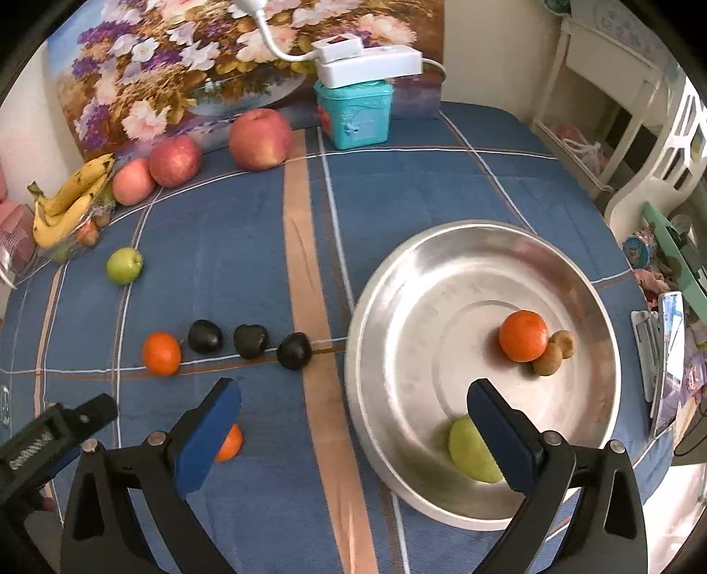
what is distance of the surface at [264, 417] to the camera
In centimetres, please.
17.1cm
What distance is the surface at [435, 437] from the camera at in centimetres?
16.2cm
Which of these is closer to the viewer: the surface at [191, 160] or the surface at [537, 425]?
The surface at [537, 425]
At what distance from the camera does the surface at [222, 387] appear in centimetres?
9.3cm
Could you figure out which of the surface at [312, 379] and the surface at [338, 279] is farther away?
The surface at [338, 279]
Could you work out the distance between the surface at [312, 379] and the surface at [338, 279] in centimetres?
7.8cm
